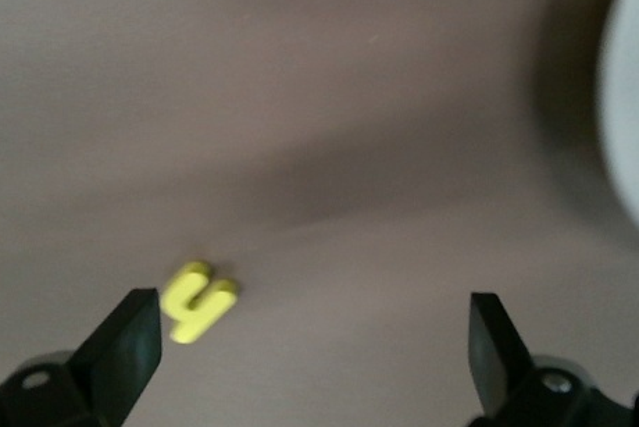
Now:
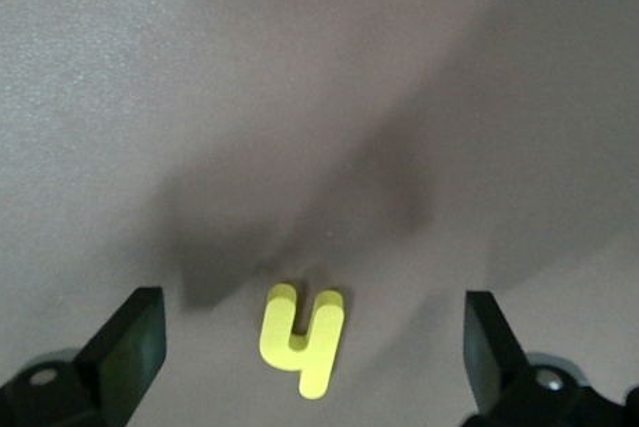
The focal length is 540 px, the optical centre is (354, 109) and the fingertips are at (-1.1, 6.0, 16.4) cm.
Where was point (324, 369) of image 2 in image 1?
[202, 325]
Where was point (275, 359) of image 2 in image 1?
[173, 308]
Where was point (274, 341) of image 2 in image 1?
[174, 299]
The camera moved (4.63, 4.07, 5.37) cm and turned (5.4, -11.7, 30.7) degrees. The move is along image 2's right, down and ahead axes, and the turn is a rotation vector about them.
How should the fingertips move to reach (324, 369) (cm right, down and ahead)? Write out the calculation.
Match in image 1: (202, 325)
Lens distortion: small
With the camera's turn undone = (202, 325) rotated by (-5.4, 11.7, -30.7) degrees = (454, 402)
Parallax in x = 454 − 324 = 130 px
Pixels from centre = 454 − 354 = 100 px
Depth = (focal length × move right − pixels from centre × move ahead) / parallax = (540 × 4.63 − 100 × 5.37) / 130 = (2500.2 − 537) / 130 = 1963.2 / 130 = 15.1 cm
Right of the camera = (x − centre x) × depth / focal length = (324 − 354) × 15.1 / 540 = -0.8 cm
Down from the camera = (y − centre y) × depth / focal length = (369 − 109) × 15.1 / 540 = 7.3 cm
From the fingertips = (right, down, depth) − fingertips = (-0.8, 7.3, 15.1) − (-1.1, 6.0, 16.4) = (0.3, 1.3, -1.3) cm
Between the fingers? maybe
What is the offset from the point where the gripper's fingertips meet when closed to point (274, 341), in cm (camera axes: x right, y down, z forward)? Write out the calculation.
Match in image 1: (174, 299)
Lens distortion: small
With the camera's turn undone = (174, 299) rotated by (-5.4, 11.7, -30.7) degrees = (416, 389)
Parallax in x = 416 − 274 = 142 px
Pixels from centre = 416 − 354 = 62 px
Depth = (focal length × move right − pixels from centre × move ahead) / parallax = (540 × 4.63 − 62 × 5.37) / 142 = (2500.2 − 332.94) / 142 = 2167.26 / 142 = 15.3 cm
Right of the camera = (x − centre x) × depth / focal length = (274 − 354) × 15.3 / 540 = -2.3 cm
Down from the camera = (y − centre y) × depth / focal length = (341 − 109) × 15.3 / 540 = 6.6 cm
From the fingertips = (right, down, depth) − fingertips = (-2.3, 6.6, 15.3) − (-1.1, 6.0, 16.4) = (-1.2, 0.6, -1.1) cm
Between the fingers? yes
